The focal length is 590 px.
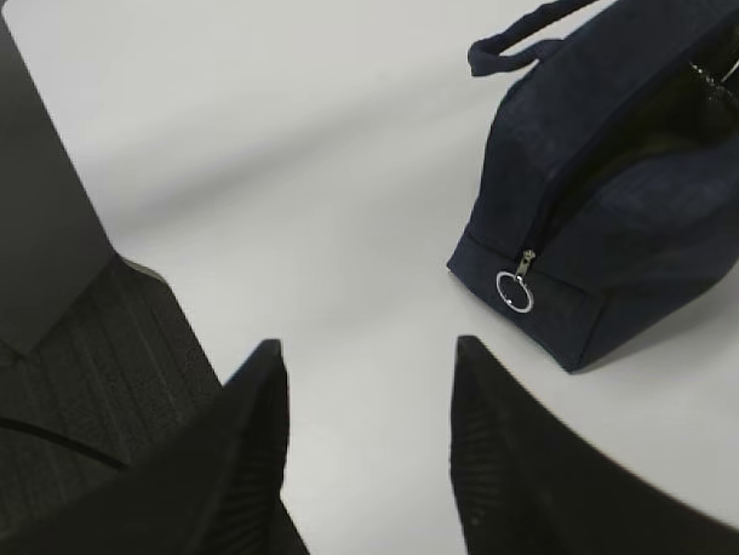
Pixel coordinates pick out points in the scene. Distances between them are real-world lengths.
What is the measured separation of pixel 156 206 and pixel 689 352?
0.435 meters

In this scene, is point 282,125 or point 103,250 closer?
point 282,125

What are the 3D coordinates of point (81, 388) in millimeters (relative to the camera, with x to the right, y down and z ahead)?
(-611, 235, 1287)

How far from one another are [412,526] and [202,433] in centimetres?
32.1

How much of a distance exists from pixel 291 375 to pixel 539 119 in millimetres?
243

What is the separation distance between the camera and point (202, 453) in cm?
8.1

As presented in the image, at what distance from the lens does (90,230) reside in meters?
1.311

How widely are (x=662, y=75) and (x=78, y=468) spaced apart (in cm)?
126.1

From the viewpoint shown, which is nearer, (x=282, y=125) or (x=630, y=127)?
(x=630, y=127)

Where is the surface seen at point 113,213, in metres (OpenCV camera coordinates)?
(-0.221, -0.055, 0.516)

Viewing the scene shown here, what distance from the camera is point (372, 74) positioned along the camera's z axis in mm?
586

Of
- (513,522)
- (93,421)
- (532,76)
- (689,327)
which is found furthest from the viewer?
(93,421)

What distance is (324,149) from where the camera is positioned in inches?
21.22

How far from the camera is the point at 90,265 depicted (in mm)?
1370

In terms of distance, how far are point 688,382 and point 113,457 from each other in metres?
1.120

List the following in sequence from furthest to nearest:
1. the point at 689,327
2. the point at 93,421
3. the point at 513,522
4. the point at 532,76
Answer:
the point at 93,421
the point at 689,327
the point at 532,76
the point at 513,522

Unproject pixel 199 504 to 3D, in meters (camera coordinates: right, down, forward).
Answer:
(-0.019, 0.025, 0.069)

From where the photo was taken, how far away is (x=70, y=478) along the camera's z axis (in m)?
1.206

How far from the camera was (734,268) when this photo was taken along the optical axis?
17.89 inches

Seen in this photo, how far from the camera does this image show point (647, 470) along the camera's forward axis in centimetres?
38.4

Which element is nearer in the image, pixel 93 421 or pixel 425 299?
pixel 425 299

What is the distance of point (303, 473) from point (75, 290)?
3.811ft

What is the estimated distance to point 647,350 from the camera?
42.5cm
